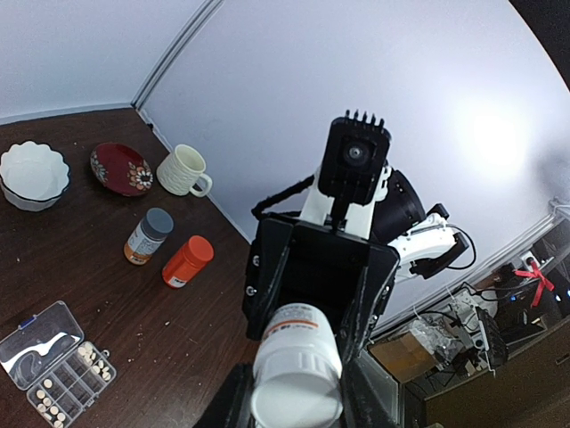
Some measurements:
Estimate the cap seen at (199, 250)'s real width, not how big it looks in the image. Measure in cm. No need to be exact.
5
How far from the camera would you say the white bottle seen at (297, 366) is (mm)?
82
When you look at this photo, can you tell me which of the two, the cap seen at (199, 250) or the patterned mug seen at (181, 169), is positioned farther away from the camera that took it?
patterned mug
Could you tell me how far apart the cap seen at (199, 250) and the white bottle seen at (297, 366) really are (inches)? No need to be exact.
17
